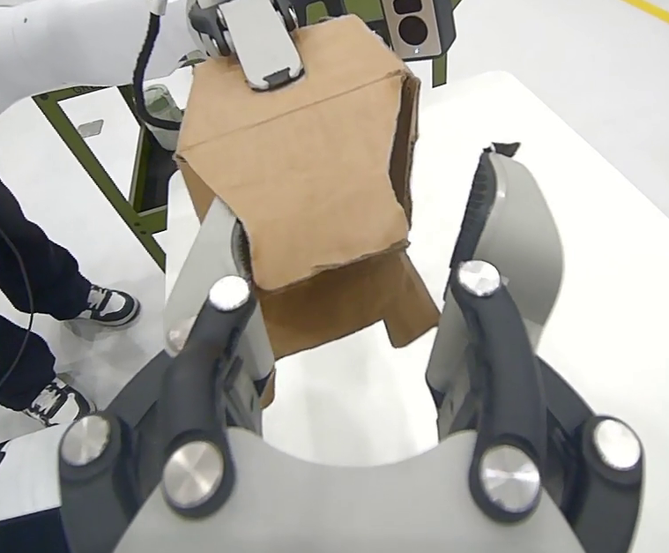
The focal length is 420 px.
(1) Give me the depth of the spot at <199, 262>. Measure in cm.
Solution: Somewhere near 10.5 centimeters.
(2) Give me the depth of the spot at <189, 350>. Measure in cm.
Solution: Somewhere near 8.5 centimeters.
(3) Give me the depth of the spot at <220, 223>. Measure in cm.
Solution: Somewhere near 11.6 centimeters.
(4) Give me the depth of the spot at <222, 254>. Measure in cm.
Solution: Somewhere near 10.5 centimeters.
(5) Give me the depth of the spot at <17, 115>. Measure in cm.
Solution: Somewhere near 206.1 centimeters.
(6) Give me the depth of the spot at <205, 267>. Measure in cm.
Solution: Somewhere near 10.3 centimeters.
